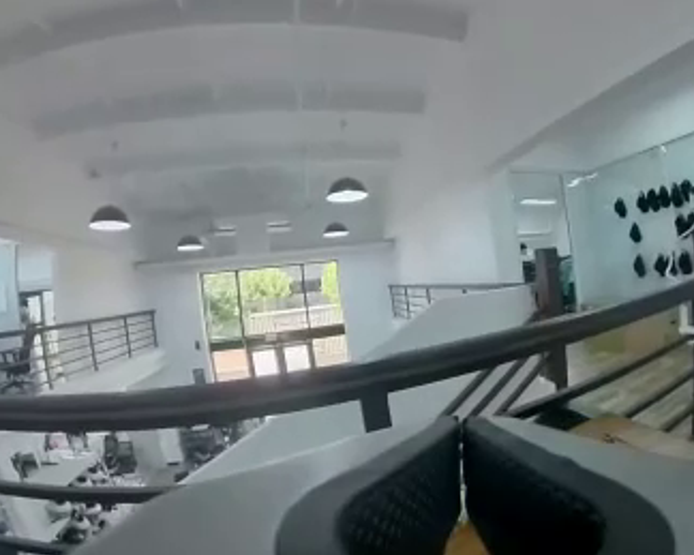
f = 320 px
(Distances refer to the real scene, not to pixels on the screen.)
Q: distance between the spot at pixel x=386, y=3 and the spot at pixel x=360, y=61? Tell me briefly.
Looks like 0.95 metres.
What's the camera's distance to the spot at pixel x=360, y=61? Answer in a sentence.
I'd estimate 3.55 metres.
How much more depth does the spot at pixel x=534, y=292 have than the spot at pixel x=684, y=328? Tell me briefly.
About 1.51 metres further away.
